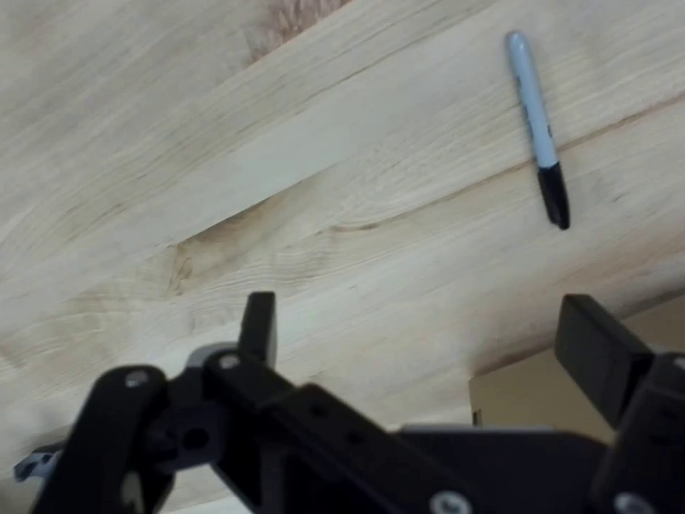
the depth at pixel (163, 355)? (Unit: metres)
It's 0.493m away.
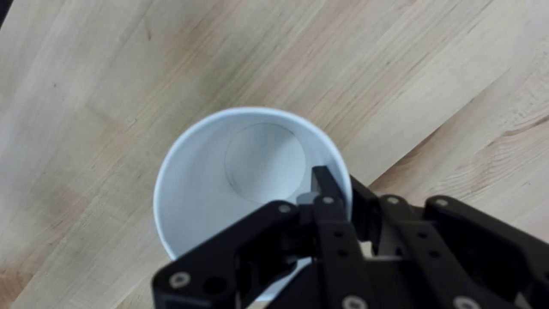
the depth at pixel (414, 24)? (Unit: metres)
It's 0.209m away.
